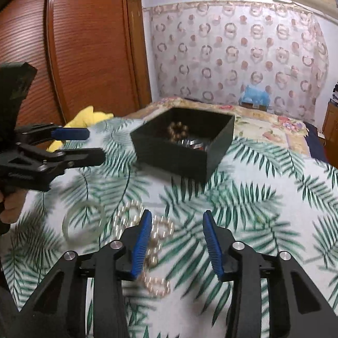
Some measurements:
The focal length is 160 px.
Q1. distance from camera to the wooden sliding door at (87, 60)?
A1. 80.1 centimeters

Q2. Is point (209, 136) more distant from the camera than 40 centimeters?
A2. No

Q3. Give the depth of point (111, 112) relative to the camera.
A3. 116.1 centimeters

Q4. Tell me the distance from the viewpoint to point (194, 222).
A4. 17.1 centimeters

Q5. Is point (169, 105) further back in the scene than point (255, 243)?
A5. Yes

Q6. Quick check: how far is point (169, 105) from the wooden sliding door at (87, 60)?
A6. 79.8 centimeters

